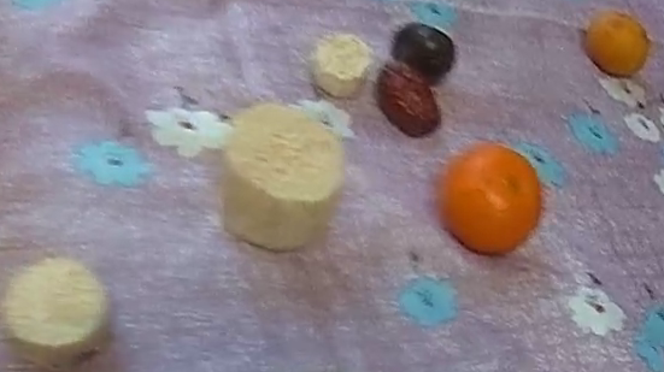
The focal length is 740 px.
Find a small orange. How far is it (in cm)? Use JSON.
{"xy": [489, 188], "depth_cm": 22.6}
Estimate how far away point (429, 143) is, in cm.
26.6
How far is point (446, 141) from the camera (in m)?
0.269
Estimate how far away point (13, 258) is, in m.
0.198
